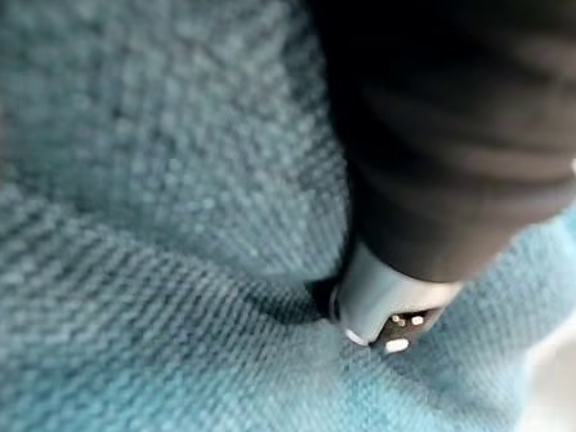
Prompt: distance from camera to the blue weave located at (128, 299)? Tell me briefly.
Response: That's 0.07 meters.

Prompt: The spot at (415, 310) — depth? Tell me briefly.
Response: Approximately 0.08 meters.

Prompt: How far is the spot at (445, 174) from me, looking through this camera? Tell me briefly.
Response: Roughly 0.06 meters.

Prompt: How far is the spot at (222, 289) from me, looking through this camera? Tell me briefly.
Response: Somewhere near 0.08 meters.

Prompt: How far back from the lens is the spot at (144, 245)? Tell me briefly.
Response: About 0.07 meters from the camera.

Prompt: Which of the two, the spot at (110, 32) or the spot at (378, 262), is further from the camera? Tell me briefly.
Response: The spot at (378, 262) is deeper.

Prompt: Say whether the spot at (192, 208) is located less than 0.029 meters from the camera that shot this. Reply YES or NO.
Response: NO

